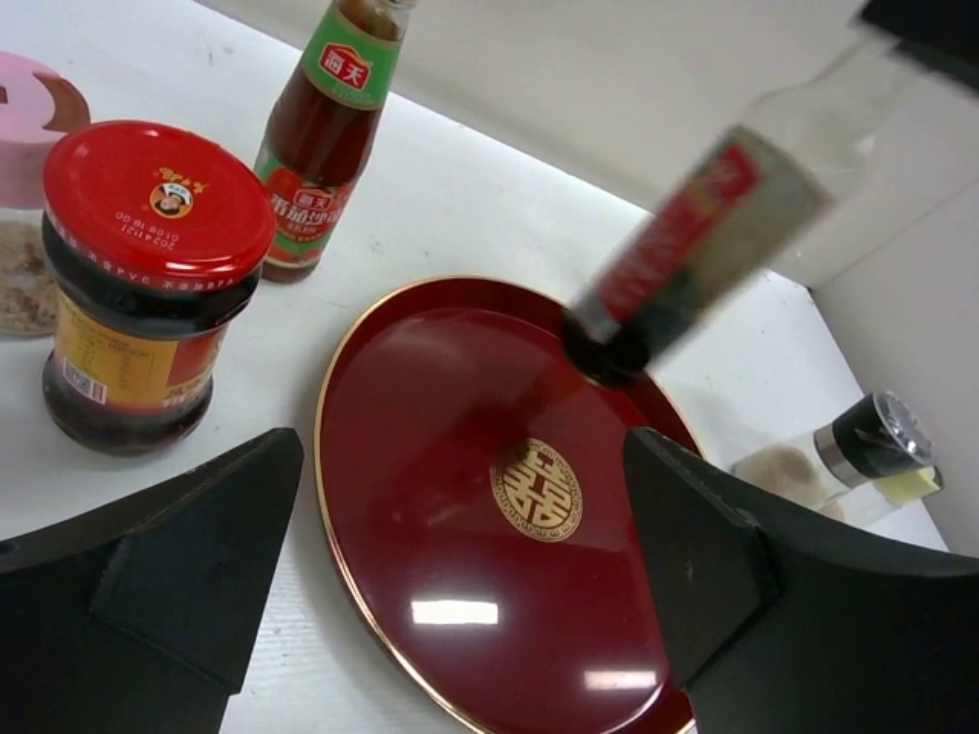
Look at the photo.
What about the silver-topped shaker, within 19 centimetres of the jaw tips?
No.
How far forward of the tool tip is the round red tray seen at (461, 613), along the tool axis?
1.7 centimetres.
Which way must you shift to be aligned with the red-lidded jar: left or right?
Left.
Tell me how much farther the gripper must advance to line up with the red-lidded jar.
5.0 centimetres.
